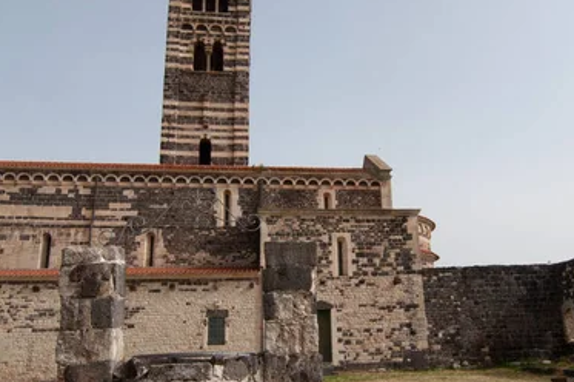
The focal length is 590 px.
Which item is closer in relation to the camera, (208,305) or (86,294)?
(86,294)

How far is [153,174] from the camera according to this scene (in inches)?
927

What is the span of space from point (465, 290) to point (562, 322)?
3.79 meters

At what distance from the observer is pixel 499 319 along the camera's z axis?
825 inches

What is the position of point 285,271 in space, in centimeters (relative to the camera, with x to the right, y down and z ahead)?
(-1, 122, 887)

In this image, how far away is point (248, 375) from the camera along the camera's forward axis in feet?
26.6

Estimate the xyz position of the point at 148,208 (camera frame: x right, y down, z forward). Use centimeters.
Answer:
(-524, 68, 2314)

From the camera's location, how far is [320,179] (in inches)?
970

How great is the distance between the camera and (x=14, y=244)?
2191 centimetres

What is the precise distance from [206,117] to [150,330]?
13615 millimetres

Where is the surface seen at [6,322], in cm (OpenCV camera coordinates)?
(-842, 399, 1876)

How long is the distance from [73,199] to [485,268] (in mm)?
15714

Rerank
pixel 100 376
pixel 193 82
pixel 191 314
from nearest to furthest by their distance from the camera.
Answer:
pixel 100 376 → pixel 191 314 → pixel 193 82

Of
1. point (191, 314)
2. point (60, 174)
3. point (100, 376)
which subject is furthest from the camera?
point (60, 174)

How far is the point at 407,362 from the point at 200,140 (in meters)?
15.2

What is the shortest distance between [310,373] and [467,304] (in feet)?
46.6

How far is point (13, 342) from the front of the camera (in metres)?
18.6

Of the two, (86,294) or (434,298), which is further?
(434,298)

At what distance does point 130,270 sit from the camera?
1978cm

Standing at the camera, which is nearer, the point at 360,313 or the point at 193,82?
the point at 360,313

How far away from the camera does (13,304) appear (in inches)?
746

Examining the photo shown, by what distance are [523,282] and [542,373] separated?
198 inches

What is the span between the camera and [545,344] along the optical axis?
2068cm
